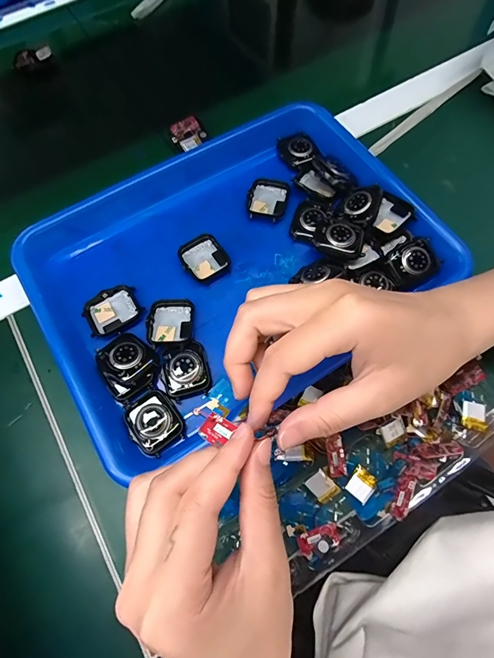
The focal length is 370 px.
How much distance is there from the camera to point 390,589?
288mm

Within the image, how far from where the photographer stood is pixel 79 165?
1364mm

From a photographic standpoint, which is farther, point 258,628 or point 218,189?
point 218,189

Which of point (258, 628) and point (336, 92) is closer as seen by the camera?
point (258, 628)

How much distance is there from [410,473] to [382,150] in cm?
32.8

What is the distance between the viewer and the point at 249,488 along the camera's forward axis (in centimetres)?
16.9

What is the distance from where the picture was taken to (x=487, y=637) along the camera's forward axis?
0.21m

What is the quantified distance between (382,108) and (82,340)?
16.21 inches

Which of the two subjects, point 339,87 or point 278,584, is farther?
point 339,87

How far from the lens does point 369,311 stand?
0.553 feet

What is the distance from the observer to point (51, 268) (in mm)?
326

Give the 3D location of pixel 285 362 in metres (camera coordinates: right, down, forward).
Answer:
(0.019, 0.016, 0.177)

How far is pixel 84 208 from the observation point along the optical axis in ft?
1.11

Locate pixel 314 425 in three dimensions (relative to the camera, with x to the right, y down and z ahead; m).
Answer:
(0.034, 0.048, 0.183)

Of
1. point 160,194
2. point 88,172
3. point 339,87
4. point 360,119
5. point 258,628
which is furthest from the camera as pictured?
point 88,172

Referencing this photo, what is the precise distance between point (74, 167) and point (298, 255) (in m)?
1.37

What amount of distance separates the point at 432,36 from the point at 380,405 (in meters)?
1.16

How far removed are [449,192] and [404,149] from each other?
66 mm

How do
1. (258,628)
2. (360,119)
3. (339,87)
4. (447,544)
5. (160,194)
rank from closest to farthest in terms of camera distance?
(258,628) → (447,544) → (160,194) → (360,119) → (339,87)

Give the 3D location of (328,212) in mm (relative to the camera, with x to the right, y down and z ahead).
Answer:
(75, -107, 338)

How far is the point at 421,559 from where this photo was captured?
285 millimetres

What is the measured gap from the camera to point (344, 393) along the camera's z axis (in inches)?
7.25

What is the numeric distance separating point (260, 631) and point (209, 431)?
8.7 centimetres
